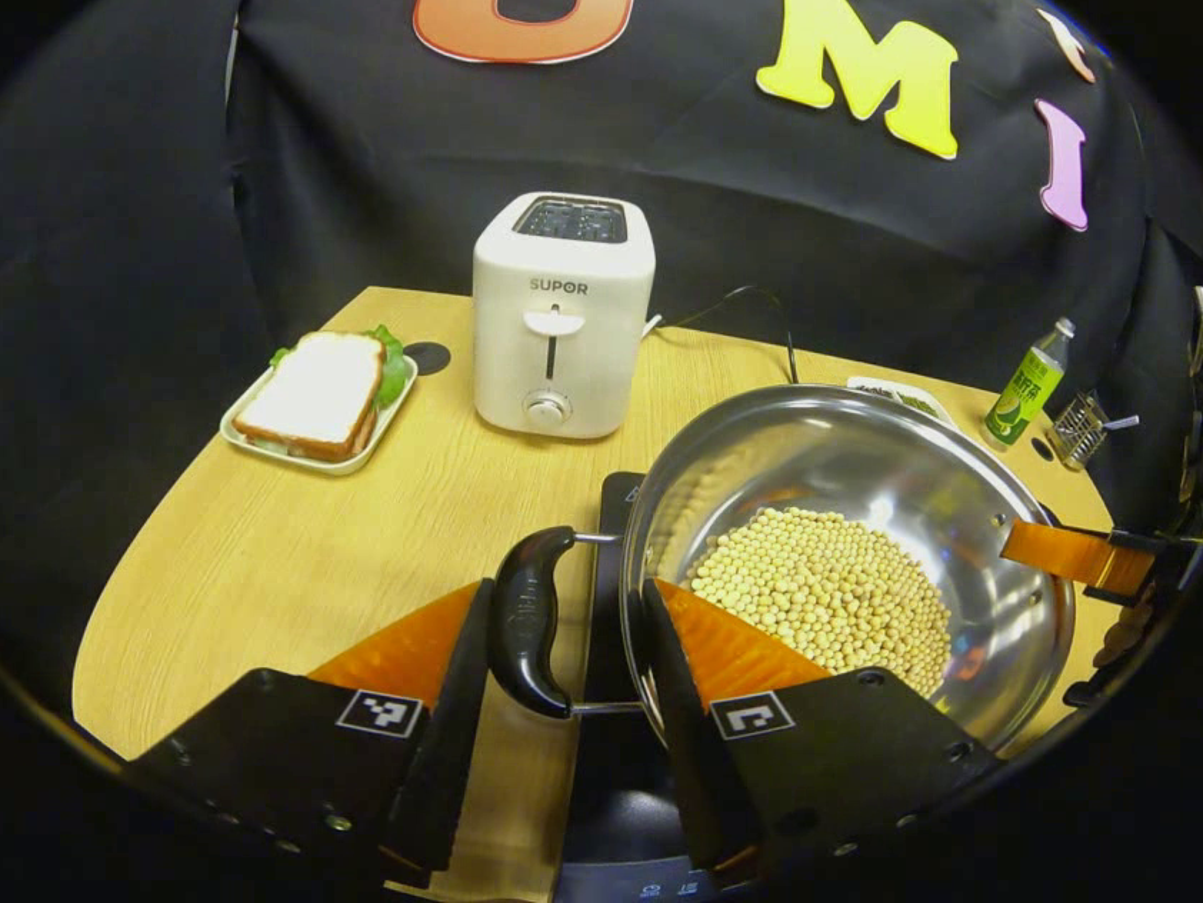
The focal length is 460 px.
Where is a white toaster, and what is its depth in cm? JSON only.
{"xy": [563, 257], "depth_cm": 26.9}
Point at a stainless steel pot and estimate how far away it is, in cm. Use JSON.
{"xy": [817, 447], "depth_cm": 26.4}
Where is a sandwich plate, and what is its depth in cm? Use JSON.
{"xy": [239, 440], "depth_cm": 30.8}
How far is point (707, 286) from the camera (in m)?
0.636
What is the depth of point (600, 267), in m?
0.269
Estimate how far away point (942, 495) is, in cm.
24.3
